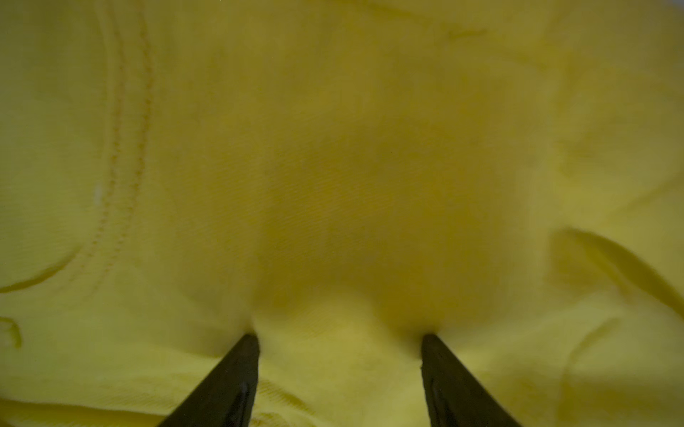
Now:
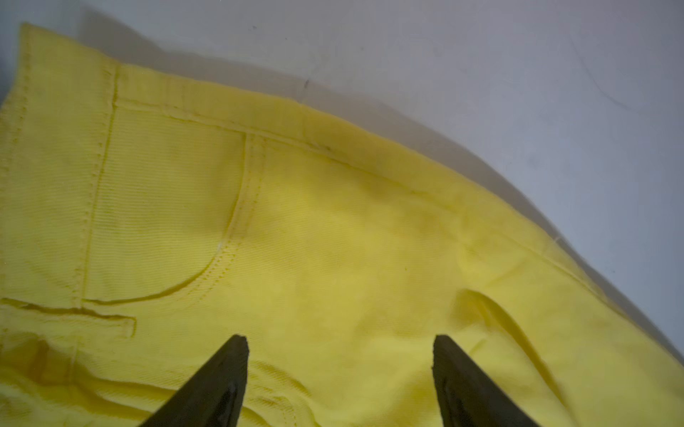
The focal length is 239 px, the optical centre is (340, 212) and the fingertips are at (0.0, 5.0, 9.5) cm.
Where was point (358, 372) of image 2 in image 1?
[384, 378]
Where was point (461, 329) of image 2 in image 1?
[570, 305]
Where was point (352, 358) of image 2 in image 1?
[372, 357]
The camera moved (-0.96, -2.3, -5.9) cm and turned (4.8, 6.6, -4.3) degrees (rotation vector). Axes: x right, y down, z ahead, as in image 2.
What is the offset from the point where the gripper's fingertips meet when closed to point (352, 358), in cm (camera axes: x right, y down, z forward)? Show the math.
Same point in image 1: (372, 357)
Lens distortion: small, but non-square pixels can throw off triangulation
Depth by eye ≈ 15.2 cm
Right of the camera ≈ 0.7 cm
Down from the camera ≈ 8.7 cm
Offset = (right, down, depth) − fingertips = (0.7, 8.7, 15.2) − (0.0, 5.0, 9.5) = (0.7, 3.7, 5.7) cm
Between the fingers? no
